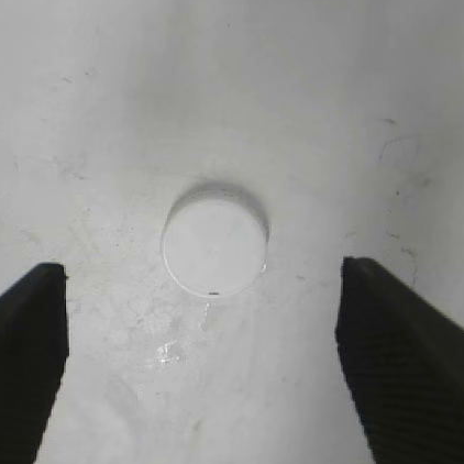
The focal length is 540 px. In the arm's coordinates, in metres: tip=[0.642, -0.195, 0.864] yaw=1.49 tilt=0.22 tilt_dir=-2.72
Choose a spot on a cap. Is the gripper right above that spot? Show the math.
Cap: at (214, 246)
Where the gripper would land: (222, 206)
Gap right in the picture ≈ -0.003 m
Gap up in the picture ≈ -0.016 m
Picture right, in the arm's axes = (cos(yaw), sin(yaw)) = (cos(1.49), sin(1.49)) = (0.081, 0.997)
Picture up, in the arm's axes = (-sin(yaw), cos(yaw)) = (-0.997, 0.081)
Move = gap right * picture right + gap up * picture up = -0.003 * (0.081, 0.997) + (-0.016) * (-0.997, 0.081) = (0.016, -0.004) m
Target = tip + move = (0.642, -0.195) + (0.016, -0.004) = (0.658, -0.199) m
Length of the move = sqrt(0.016^2 + (-0.004)^2) = 0.016 m
Lined up (within 0.02 m)? 0.016 < 0.02, so yes
